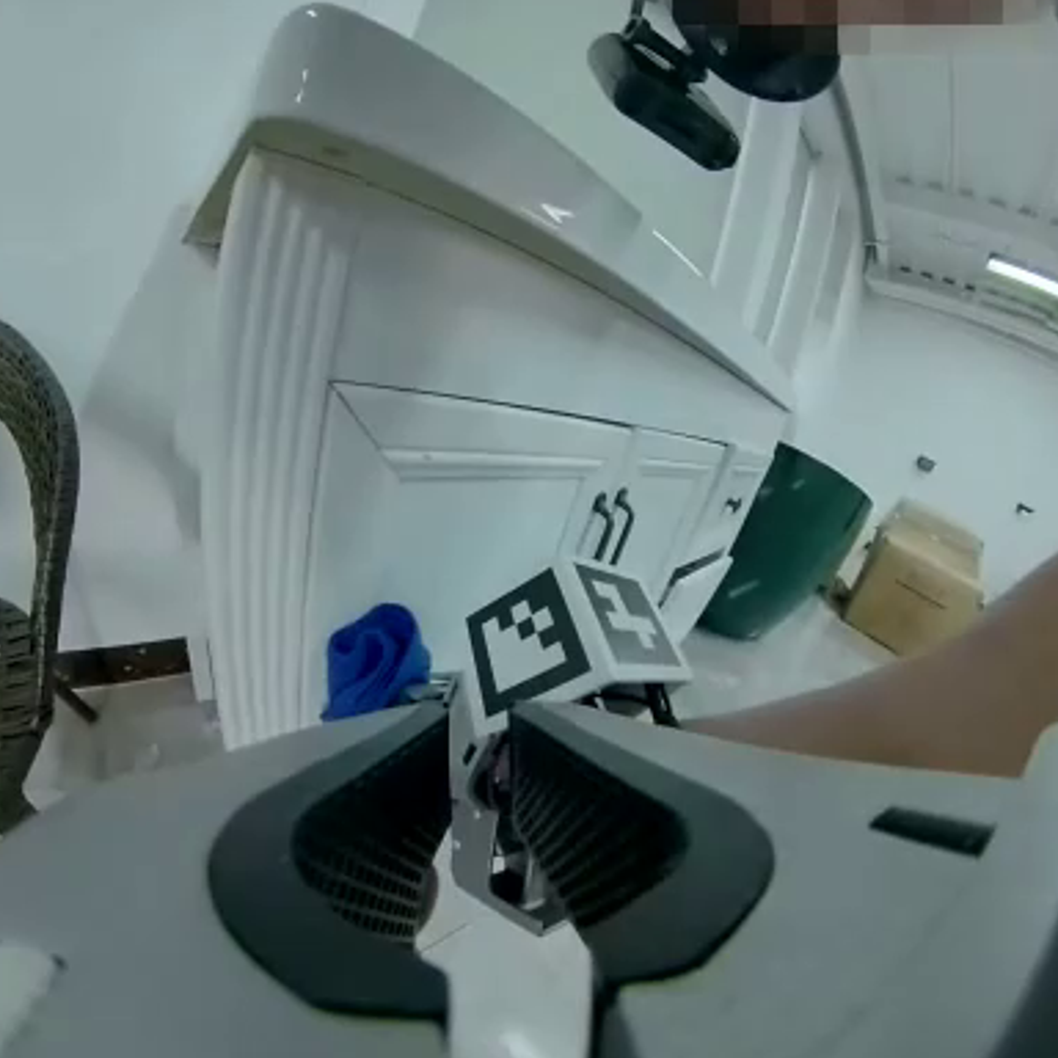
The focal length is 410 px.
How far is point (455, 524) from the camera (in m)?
0.290
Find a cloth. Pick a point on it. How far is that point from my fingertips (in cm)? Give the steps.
Where the fingertips would meet: at (511, 698), depth ≈ 11.0 cm
Cloth: at (373, 657), depth ≈ 25.2 cm
Ahead = object depth - fingertip depth = 25.2 - 11.0 = 14.2 cm
Right of the fingertips ≈ -7.8 cm
Down from the fingertips ≈ 4.2 cm
Distance = √(ahead² + right² + down²) = √(14.2² + (-7.8)² + 4.2²) = 16.7 cm
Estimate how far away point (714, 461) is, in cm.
58.2
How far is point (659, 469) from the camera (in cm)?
46.6
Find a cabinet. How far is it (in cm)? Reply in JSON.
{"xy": [409, 497], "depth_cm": 25.3}
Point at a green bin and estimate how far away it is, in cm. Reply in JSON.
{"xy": [797, 533], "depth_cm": 102.3}
